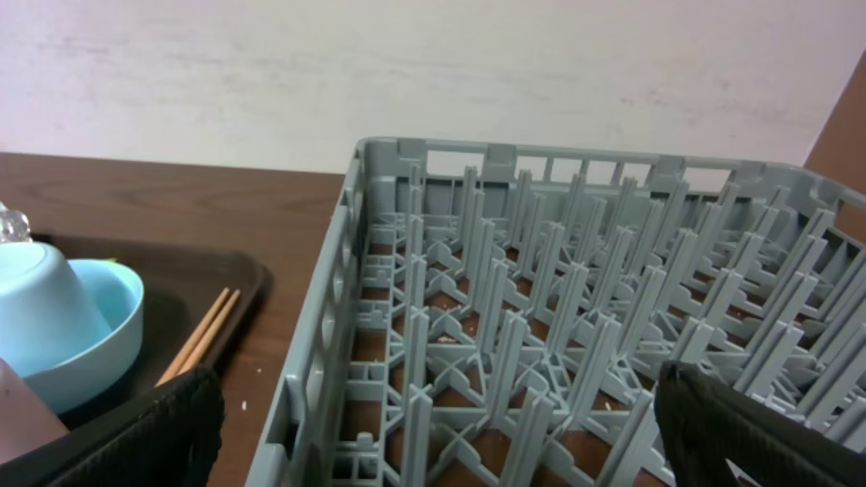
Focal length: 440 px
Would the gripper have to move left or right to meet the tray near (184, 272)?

Left

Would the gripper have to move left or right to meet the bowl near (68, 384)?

Left

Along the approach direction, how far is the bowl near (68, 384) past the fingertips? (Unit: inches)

4.9 in

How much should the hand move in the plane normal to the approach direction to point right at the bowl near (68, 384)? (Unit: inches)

Left: 8.3 in, down: 4.4 in

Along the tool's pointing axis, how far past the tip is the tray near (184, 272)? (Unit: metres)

0.271 m

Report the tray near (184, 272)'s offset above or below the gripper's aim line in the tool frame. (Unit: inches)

Down: 4.6 in

